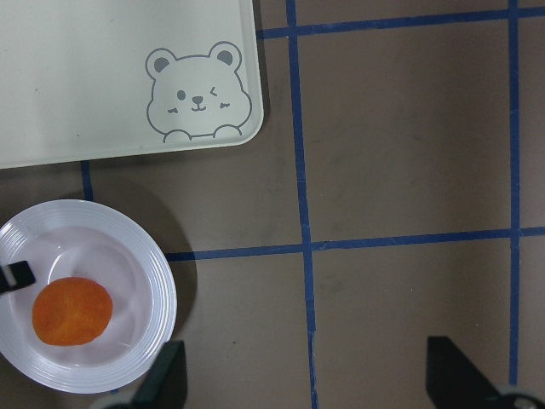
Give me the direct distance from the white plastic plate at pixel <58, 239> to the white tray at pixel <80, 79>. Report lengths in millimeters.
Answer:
179 mm.
